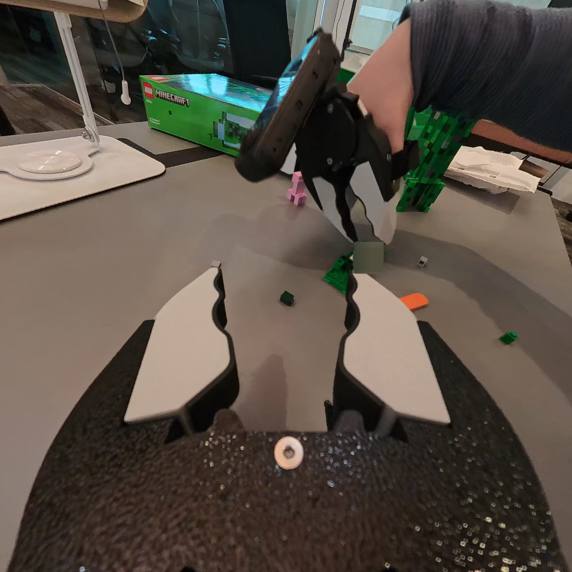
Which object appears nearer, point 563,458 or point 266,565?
point 266,565

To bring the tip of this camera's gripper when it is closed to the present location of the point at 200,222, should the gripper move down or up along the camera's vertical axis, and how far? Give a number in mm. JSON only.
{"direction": "up", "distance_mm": 67}

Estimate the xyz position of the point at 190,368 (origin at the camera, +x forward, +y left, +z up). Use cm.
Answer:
(7.1, 2.8, -2.4)

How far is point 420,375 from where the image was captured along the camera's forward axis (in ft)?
0.230

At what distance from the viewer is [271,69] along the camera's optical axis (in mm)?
1145

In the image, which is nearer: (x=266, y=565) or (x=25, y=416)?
(x=266, y=565)

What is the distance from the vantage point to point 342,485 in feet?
0.148

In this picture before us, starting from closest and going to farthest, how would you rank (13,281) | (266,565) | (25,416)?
(266,565), (25,416), (13,281)

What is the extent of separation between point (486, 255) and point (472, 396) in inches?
14.87

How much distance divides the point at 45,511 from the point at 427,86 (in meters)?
0.323

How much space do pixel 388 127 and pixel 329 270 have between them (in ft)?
0.455

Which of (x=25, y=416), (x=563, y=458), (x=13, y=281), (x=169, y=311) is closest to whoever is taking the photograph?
(x=169, y=311)

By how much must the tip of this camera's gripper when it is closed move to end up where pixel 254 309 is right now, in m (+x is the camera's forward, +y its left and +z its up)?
(0.070, 0.028, -0.030)

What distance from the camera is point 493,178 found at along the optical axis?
0.459m

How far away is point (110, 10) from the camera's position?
0.262m

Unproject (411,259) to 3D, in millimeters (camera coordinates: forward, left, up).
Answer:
(307, -161, 34)

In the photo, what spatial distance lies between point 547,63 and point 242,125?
0.352 m

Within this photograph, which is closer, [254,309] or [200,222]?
[254,309]

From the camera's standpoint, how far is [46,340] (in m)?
0.166

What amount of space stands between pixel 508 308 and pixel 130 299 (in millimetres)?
388

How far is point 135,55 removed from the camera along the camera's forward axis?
82.07 inches

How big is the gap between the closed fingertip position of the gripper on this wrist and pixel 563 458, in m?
0.237

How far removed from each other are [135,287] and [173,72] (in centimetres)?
356.6

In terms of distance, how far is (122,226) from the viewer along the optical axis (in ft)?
0.850

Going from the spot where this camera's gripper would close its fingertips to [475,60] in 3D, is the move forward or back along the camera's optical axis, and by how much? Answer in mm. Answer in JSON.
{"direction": "forward", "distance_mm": 51}

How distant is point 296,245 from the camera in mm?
288

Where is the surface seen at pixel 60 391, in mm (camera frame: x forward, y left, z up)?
(147, 138, -65)
